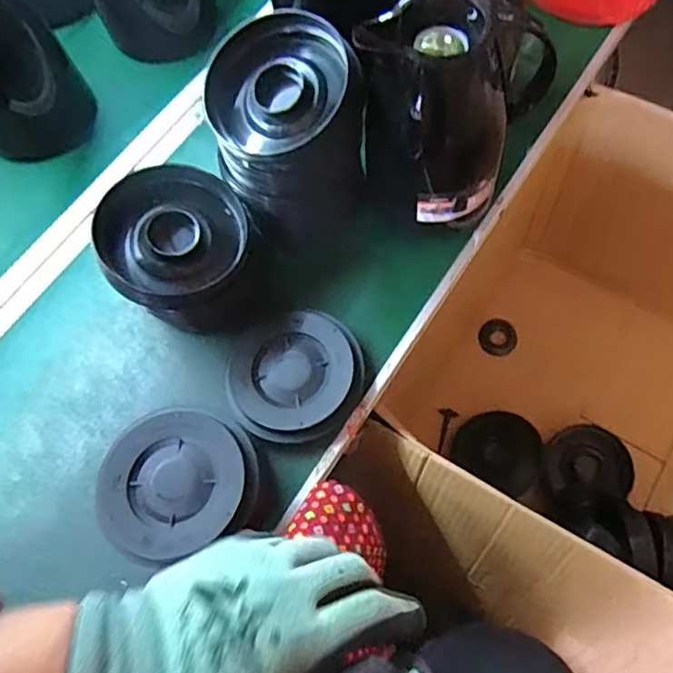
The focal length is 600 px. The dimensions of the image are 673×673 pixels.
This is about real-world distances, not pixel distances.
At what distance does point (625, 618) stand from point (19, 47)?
799 millimetres

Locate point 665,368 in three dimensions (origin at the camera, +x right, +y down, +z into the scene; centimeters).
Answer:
(51.6, 5.0, 89.8)

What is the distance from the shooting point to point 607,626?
536mm

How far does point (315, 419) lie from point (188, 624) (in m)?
0.265

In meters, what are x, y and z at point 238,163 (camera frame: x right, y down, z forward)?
(-0.085, -0.152, 0.536)

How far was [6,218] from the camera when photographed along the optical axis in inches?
26.59

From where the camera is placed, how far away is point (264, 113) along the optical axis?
50.1cm

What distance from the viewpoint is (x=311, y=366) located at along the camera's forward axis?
0.529 m

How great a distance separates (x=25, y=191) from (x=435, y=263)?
0.452 meters

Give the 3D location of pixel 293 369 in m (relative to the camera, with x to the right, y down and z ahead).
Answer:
(-0.036, 0.029, 0.531)

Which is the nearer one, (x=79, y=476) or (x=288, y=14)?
(x=288, y=14)

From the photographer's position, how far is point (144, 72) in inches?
28.72

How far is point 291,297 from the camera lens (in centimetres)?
56.4

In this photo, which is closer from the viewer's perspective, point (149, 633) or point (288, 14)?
point (149, 633)

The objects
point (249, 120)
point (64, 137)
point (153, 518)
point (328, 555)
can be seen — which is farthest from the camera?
point (64, 137)

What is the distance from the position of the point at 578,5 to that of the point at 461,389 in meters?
0.540

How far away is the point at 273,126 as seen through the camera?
0.505 metres

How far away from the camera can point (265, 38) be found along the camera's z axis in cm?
49.5

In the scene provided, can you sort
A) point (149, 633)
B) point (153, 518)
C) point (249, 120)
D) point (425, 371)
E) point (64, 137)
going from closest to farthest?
point (149, 633), point (153, 518), point (249, 120), point (64, 137), point (425, 371)

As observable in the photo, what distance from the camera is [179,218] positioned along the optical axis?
1.698 feet

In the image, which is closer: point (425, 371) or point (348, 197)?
point (348, 197)

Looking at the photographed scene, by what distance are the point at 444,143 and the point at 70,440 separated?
1.364 ft

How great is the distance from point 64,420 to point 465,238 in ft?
1.343
